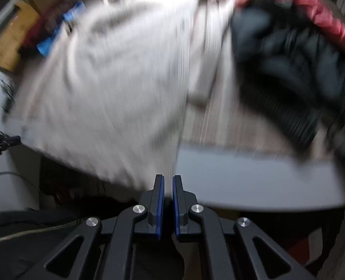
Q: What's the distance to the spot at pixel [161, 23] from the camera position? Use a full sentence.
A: The z-distance from the camera to the spot at pixel [161, 23] is 19.2 centimeters.
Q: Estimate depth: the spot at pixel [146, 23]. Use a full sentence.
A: The spot at pixel [146, 23] has a depth from the camera of 20.1 centimeters.
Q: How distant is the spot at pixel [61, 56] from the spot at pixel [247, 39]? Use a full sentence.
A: The segment joining the spot at pixel [247, 39] and the spot at pixel [61, 56] has a length of 38.9 centimeters.
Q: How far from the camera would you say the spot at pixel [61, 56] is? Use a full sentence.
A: Relative to the camera, the spot at pixel [61, 56] sits at a depth of 25.8 centimeters.
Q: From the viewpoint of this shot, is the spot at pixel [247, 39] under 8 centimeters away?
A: No
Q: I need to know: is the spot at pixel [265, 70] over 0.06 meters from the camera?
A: Yes
